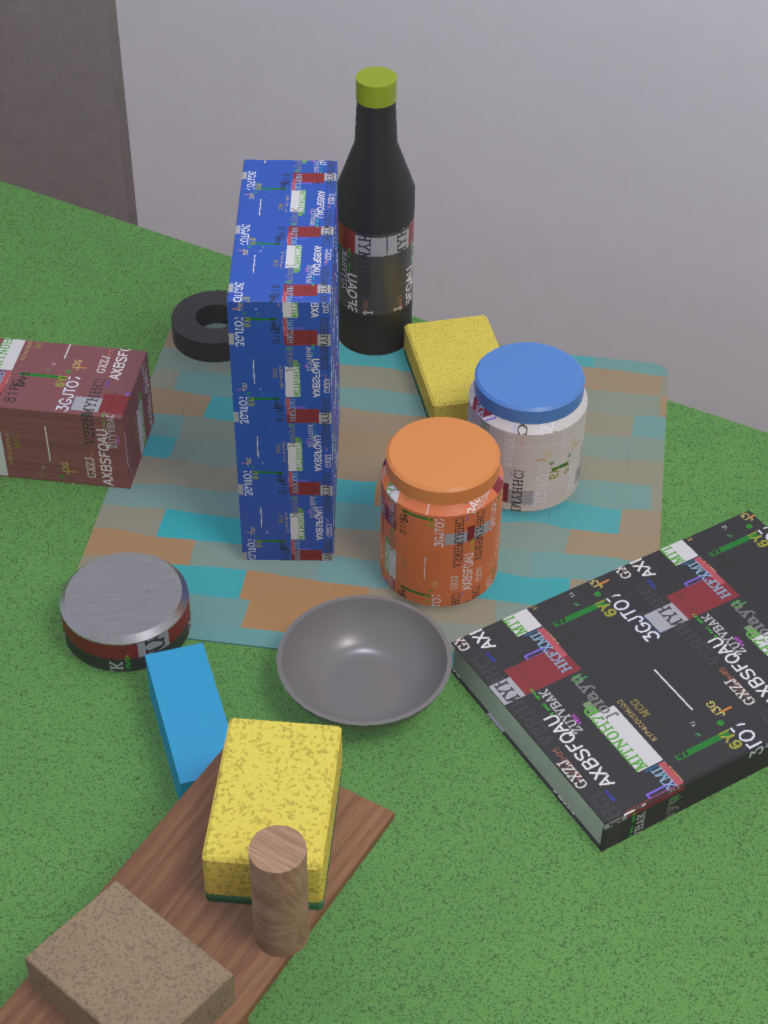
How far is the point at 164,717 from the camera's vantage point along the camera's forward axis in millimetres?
1102

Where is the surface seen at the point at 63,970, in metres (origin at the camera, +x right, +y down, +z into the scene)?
(-0.161, 0.230, 0.897)

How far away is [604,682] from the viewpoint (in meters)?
1.139

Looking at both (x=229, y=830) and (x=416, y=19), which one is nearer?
(x=229, y=830)

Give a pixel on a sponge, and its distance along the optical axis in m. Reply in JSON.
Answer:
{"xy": [272, 794], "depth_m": 0.963}

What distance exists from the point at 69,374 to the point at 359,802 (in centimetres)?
44.4

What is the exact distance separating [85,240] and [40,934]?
701mm

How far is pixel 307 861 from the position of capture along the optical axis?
0.931 meters

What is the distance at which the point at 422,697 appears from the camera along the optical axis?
1147 millimetres

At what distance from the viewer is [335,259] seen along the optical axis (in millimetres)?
1207

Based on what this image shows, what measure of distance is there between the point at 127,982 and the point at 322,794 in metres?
0.144

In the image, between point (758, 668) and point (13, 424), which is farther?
point (13, 424)

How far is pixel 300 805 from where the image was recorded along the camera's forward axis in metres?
0.958

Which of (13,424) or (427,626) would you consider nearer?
(427,626)

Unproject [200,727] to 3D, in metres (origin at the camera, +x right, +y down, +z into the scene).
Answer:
(-0.113, 0.132, 1.097)

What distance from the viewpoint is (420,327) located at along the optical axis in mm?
1405

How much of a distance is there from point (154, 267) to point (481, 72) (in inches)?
13.81

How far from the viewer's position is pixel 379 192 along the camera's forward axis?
1326 mm
